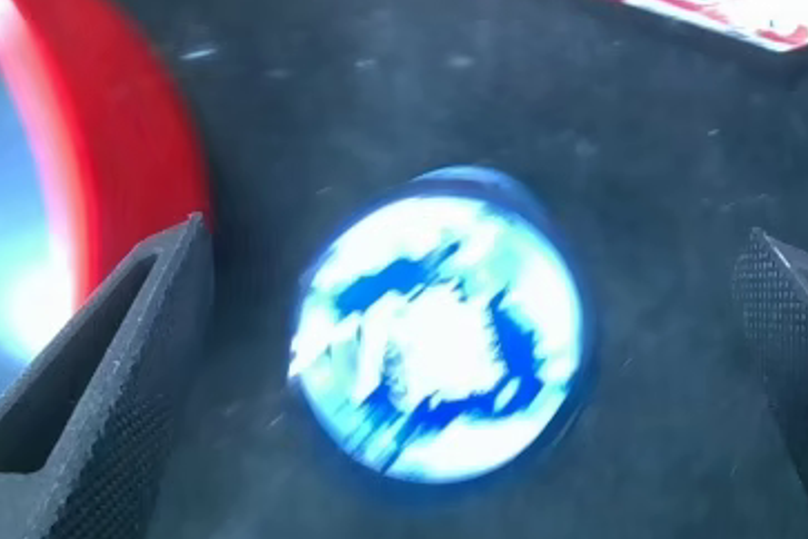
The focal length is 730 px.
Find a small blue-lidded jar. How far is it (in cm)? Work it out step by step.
Position in the image: (435, 350)
Endpoints: (316, 420), (559, 255)
Size in pixels = sqrt((559 - 316)^2 + (420 - 255)^2) = 294 px
Real size ≈ 4.2 cm
Distance from the camera = focal length * real size / size in pixels = 730 * 4.2 / 294 = 10.4 cm
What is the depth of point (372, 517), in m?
0.197
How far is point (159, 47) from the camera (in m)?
0.179
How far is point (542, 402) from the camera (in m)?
0.101
